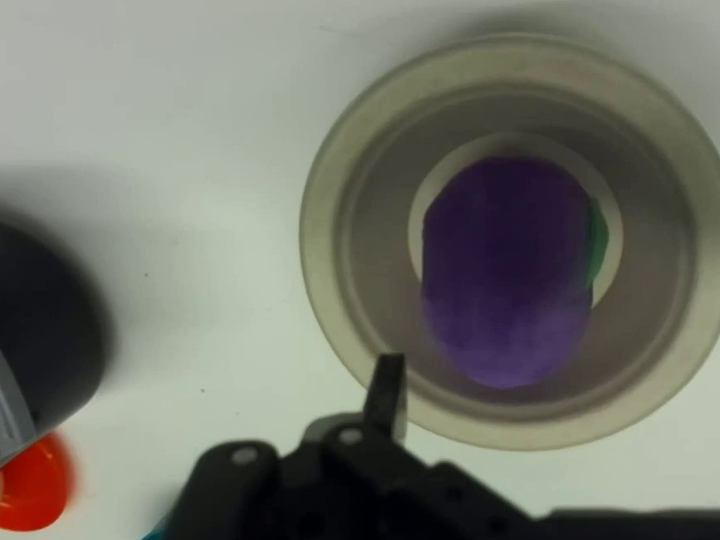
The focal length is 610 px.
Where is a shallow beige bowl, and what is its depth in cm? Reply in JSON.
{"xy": [513, 87], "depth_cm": 21.2}
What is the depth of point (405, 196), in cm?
24.9
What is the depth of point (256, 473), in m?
0.10
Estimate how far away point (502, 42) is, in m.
0.21
